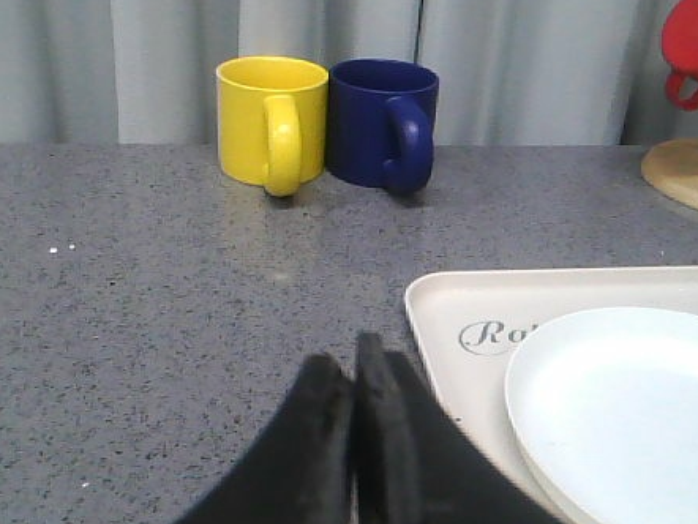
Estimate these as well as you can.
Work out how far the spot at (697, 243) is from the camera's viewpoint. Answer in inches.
22.3
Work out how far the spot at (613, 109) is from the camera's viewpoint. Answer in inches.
27.9
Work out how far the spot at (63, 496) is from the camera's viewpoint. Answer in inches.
13.3
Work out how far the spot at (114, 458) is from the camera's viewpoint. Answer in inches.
14.0
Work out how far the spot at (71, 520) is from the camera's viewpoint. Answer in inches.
12.9
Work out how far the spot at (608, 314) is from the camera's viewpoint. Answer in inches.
17.5
